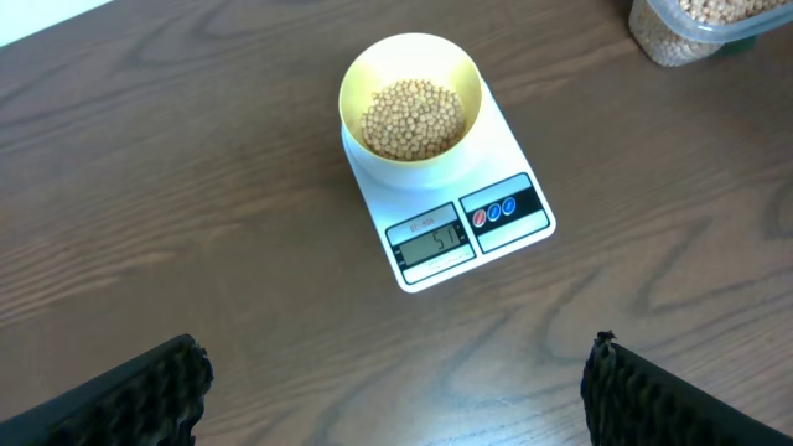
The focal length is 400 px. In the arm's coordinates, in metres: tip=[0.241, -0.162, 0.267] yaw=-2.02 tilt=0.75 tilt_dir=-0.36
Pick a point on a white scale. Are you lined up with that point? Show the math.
White scale: pixel (459, 224)
Where the gripper would land if lowered vertically: (422, 349)
Offset right in the image ≈ 0.035 m
Offset up in the image ≈ 0.108 m
Image right, in the arm's axes = (cos(yaw), sin(yaw)) = (cos(-2.02), sin(-2.02)) = (-0.434, -0.901)
Image up, in the arm's axes = (-sin(yaw), cos(yaw)) = (0.901, -0.434)
Move = offset right × image right + offset up × image up = 0.035 × (-0.434, -0.901) + 0.108 × (0.901, -0.434) = (0.082, -0.078) m
Target = tip + move = (0.241, -0.162) + (0.082, -0.078) = (0.323, -0.240) m
Length of the move = √(0.082² + (-0.078)²) = 0.113 m
Lined up (within 0.02 m)? 0.113 ≥ 0.02, so no
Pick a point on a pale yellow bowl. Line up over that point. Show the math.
Pale yellow bowl: pixel (409, 56)
Where the gripper would land if lowered vertically: (422, 349)
Offset right in the image ≈ -0.008 m
Offset up in the image ≈ 0.248 m
Image right, in the arm's axes = (cos(yaw), sin(yaw)) = (cos(-2.02), sin(-2.02)) = (-0.434, -0.901)
Image up, in the arm's axes = (-sin(yaw), cos(yaw)) = (0.901, -0.434)
Move = offset right × image right + offset up × image up = -0.008 × (-0.434, -0.901) + 0.248 × (0.901, -0.434) = (0.227, -0.100) m
Target = tip + move = (0.241, -0.162) + (0.227, -0.100) = (0.468, -0.262) m
Length of the move = √(0.227² + (-0.100)²) = 0.248 m
Lined up to begin with (within 0.02 m)? 0.248 ≥ 0.02, so no
